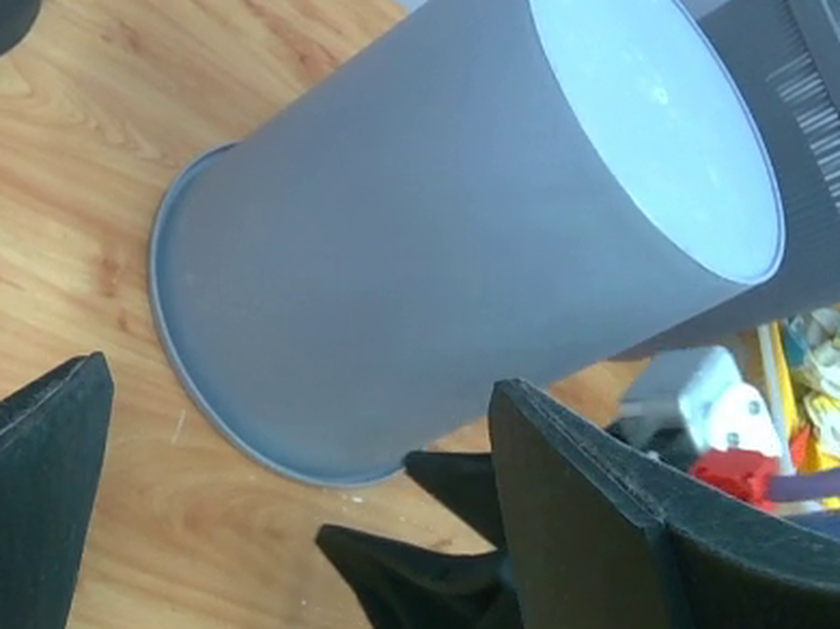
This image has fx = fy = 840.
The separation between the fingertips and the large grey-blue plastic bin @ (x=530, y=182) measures 21.3 cm.
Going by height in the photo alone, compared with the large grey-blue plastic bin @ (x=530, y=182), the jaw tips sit lower.
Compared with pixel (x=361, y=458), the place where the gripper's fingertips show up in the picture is higher.
